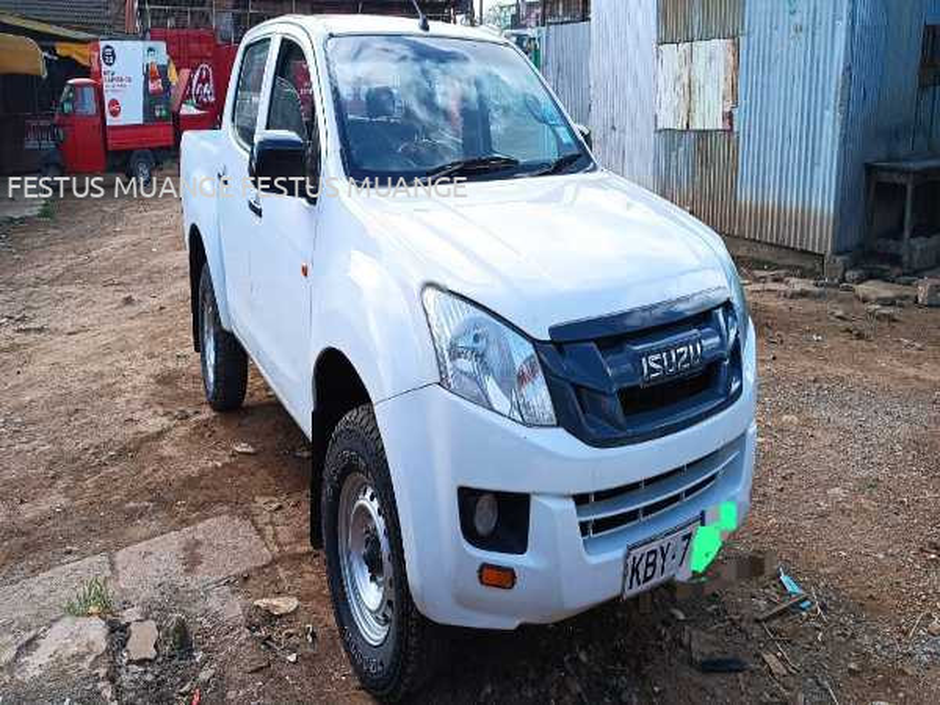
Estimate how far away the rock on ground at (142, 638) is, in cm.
320.5
